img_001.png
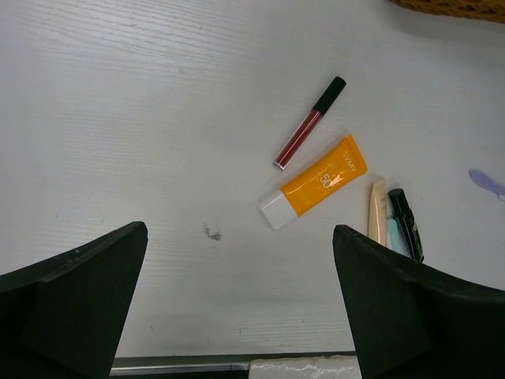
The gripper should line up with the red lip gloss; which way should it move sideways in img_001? right
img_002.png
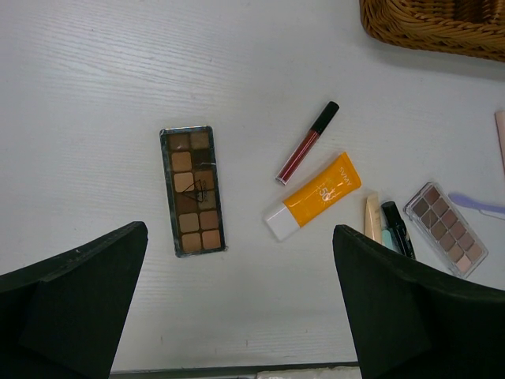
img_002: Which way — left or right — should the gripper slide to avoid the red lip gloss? left
